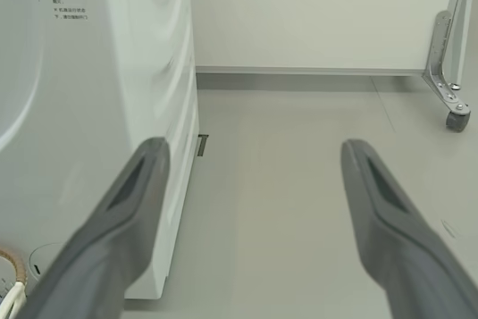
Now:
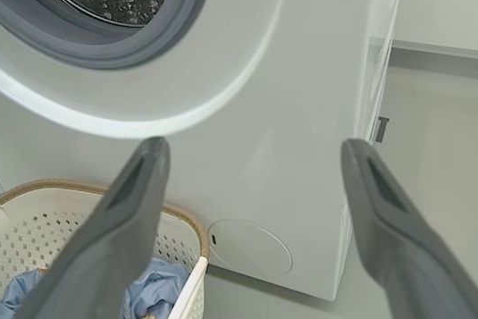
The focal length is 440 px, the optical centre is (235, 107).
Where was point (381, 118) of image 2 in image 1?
[201, 135]
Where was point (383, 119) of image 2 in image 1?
[203, 136]
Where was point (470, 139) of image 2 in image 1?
[275, 141]
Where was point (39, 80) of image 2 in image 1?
out of view
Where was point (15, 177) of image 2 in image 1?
out of view
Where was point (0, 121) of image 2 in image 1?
out of view
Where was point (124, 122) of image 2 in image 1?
out of view
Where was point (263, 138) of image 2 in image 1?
[56, 161]
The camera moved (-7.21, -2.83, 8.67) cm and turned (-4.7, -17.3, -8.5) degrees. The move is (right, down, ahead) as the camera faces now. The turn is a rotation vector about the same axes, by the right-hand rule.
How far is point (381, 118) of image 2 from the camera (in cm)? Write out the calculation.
Match in image 1: (201, 135)
Lens distortion: small
With the camera's turn undone = (201, 135) rotated by (4.7, 17.3, 8.5) degrees = (334, 104)
Disparity in x = 334 - 381 = -47 px
Pixels from centre = 334 - 235 = 99 px
Depth = (focal length * move right - pixels from centre * move ahead) / disparity = (440 * (-7.21) - 99 * 8.67) / (-47) = (-3172.4 - 858.33) / (-47) = -4030.73 / (-47) = 85.8 cm
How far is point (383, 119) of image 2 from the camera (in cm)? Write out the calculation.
Match in image 1: (203, 136)
Lens distortion: small
With the camera's turn undone = (203, 136) rotated by (4.7, 17.3, 8.5) degrees = (336, 105)
Disparity in x = 336 - 383 = -47 px
Pixels from centre = 336 - 235 = 101 px
Depth = (focal length * move right - pixels from centre * move ahead) / disparity = (440 * (-7.21) - 101 * 8.67) / (-47) = (-3172.4 - 875.67) / (-47) = -4048.07 / (-47) = 86.1 cm
